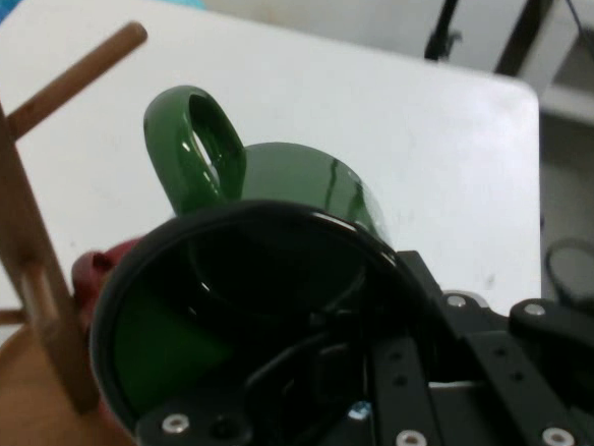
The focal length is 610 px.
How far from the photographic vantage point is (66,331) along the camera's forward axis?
1.112ft

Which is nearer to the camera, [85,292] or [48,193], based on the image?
[85,292]

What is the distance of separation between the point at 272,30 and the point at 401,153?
228 millimetres

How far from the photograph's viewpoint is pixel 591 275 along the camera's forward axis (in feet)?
4.260

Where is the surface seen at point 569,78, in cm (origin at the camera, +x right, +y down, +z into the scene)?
(59.2, -31.4, 135.1)

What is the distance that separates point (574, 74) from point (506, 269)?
0.981 meters

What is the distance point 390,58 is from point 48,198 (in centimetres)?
40.9

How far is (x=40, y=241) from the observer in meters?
0.272

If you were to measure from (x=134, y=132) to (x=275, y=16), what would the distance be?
662 millimetres

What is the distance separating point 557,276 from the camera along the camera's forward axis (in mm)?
1288

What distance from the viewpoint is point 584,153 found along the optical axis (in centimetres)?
152.6

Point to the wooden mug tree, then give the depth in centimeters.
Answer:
(14, 248), 26.9 centimeters

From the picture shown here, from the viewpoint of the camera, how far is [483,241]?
57.1 centimetres

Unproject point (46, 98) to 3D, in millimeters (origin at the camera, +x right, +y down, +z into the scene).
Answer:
(-92, -46, 227)

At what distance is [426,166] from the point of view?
62.0 cm

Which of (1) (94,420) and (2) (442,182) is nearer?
(1) (94,420)

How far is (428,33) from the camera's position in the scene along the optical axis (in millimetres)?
1157

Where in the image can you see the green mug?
[263,278]

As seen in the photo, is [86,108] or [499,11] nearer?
[86,108]
